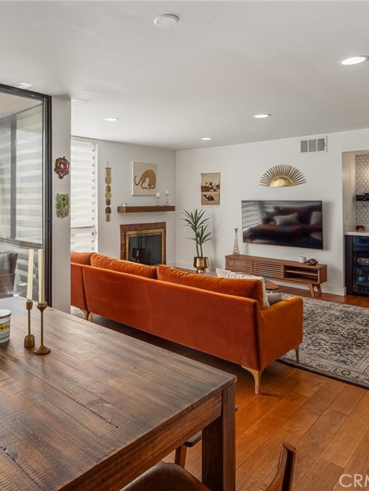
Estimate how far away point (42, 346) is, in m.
1.61
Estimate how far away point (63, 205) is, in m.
3.84
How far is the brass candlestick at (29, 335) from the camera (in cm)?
166.5
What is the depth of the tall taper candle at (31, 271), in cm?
175.0
